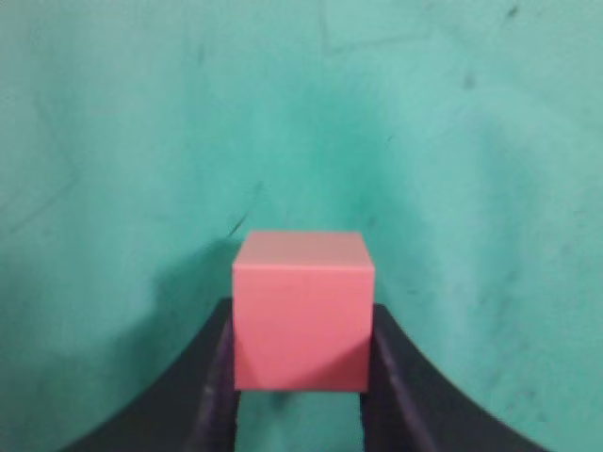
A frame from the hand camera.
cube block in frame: yes
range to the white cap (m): no white cap visible
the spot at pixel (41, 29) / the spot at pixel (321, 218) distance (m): 0.11
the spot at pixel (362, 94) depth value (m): 0.15
